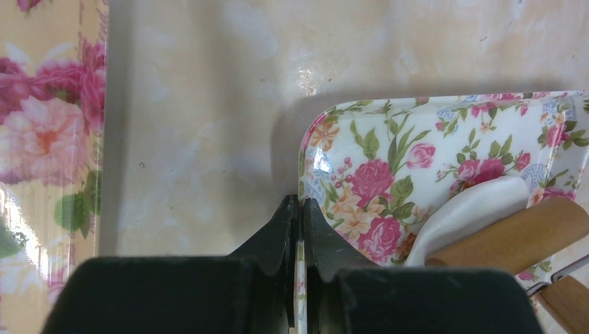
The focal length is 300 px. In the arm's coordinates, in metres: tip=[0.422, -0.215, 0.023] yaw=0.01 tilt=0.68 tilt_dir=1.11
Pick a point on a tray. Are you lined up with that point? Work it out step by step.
Tray: at (54, 31)
Going straight down, the gripper lands at: (296, 202)
Offset right in the picture ≈ -0.087 m
Offset up in the picture ≈ 0.075 m
Picture right, in the arm's axes = (cos(yaw), sin(yaw)) = (cos(0.01), sin(0.01)) = (1.000, 0.010)
Picture up, in the arm's axes = (-sin(yaw), cos(yaw)) = (-0.010, 1.000)
Move = offset right × picture right + offset up × picture up = -0.087 × (1.000, 0.010) + 0.075 × (-0.010, 1.000) = (-0.088, 0.074) m
New position = tip + move = (0.422, -0.215) + (-0.088, 0.074) = (0.334, -0.141) m
Length of the move = √((-0.088)² + 0.074²) = 0.115 m
Lined up (within 0.02 m)? 0.115 ≥ 0.02, so no
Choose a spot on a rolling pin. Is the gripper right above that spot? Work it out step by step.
Rolling pin: at (526, 236)
Going straight down, the gripper lands at: (296, 202)
Offset right in the picture ≈ 0.131 m
Offset up in the picture ≈ -0.027 m
Picture right, in the arm's axes = (cos(yaw), sin(yaw)) = (cos(0.01), sin(0.01)) = (1.000, 0.010)
Picture up, in the arm's axes = (-sin(yaw), cos(yaw)) = (-0.010, 1.000)
Move = offset right × picture right + offset up × picture up = 0.131 × (1.000, 0.010) + (-0.027) × (-0.010, 1.000) = (0.131, -0.026) m
New position = tip + move = (0.422, -0.215) + (0.131, -0.026) = (0.553, -0.241) m
Length of the move = √(0.131² + (-0.026)²) = 0.134 m
Lined up (within 0.02 m)? 0.134 ≥ 0.02, so no
